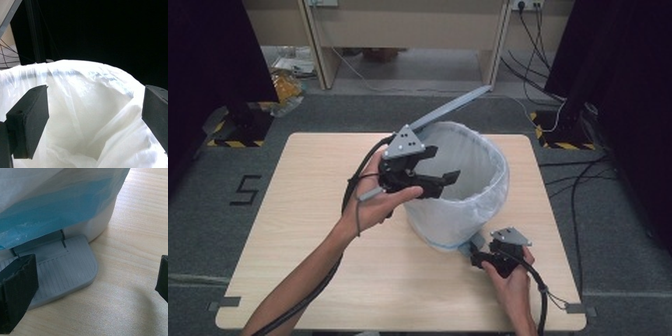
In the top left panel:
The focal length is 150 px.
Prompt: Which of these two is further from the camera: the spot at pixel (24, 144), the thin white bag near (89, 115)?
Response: thin white bag near (89, 115)

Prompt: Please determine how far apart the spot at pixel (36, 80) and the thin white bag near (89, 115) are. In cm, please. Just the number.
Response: 10.7

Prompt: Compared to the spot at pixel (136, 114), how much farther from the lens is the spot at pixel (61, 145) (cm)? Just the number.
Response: 10.1

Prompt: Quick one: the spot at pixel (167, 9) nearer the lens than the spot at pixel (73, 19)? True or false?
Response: True

